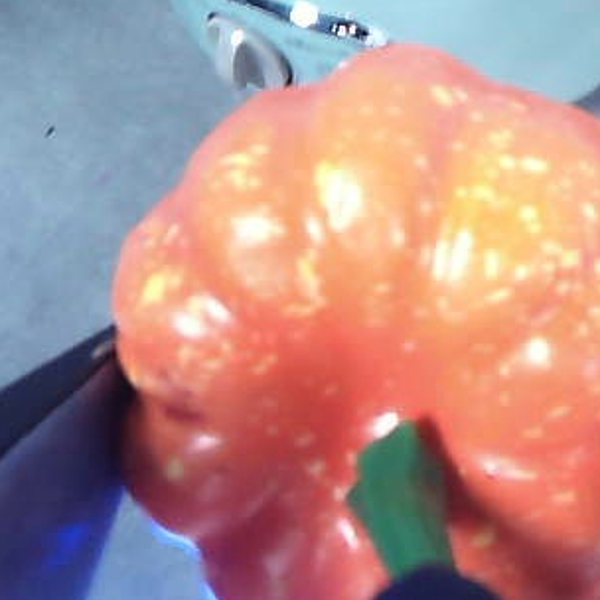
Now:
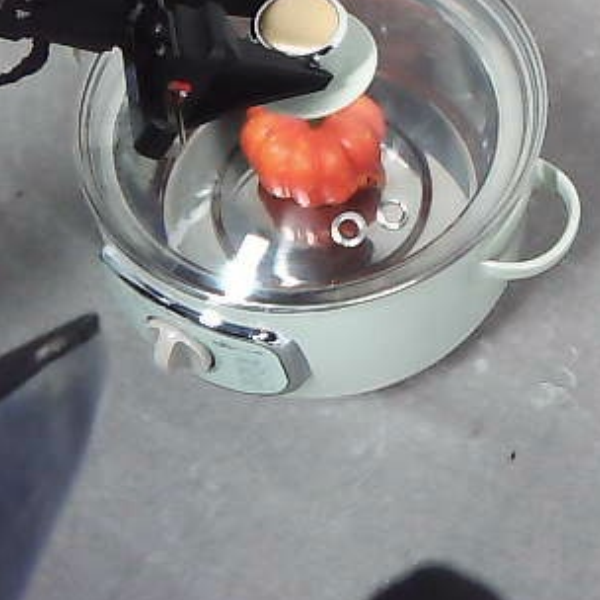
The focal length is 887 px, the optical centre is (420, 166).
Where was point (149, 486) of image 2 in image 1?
hidden
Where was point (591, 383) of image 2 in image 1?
out of view
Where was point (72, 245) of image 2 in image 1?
out of view
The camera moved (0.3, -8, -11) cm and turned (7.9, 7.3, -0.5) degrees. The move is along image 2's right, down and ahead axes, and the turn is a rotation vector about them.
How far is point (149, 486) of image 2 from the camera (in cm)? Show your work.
Match in image 1: hidden, so can't triangulate
Depth by eye ~ 49.1 cm
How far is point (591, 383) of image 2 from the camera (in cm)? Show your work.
Match in image 1: out of view, so can't triangulate
Depth by eye ~ 52.3 cm
